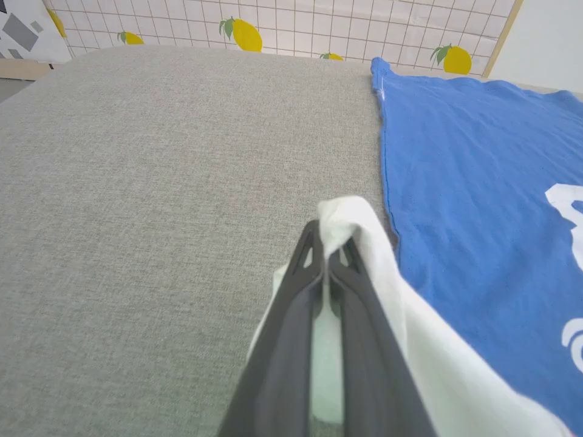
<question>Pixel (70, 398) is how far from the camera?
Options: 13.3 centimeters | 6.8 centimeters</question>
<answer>13.3 centimeters</answer>
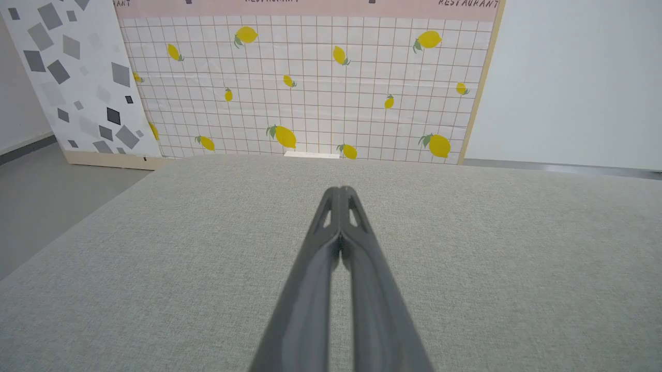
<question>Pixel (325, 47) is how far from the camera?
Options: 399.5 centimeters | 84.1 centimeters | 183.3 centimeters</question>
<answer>84.1 centimeters</answer>
